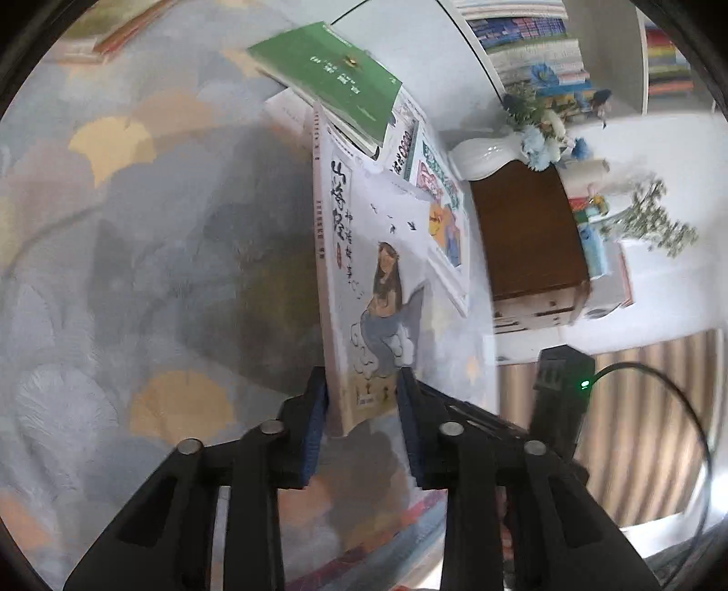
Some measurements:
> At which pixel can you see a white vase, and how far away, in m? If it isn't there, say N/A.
(482,154), 0.47 meters
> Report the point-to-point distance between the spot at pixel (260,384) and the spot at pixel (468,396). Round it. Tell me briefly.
Straight line: 0.34 meters.
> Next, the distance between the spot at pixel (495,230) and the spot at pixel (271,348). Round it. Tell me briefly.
Around 0.58 meters, point to point.
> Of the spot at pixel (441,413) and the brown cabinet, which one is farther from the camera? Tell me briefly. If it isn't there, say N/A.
The brown cabinet is further.
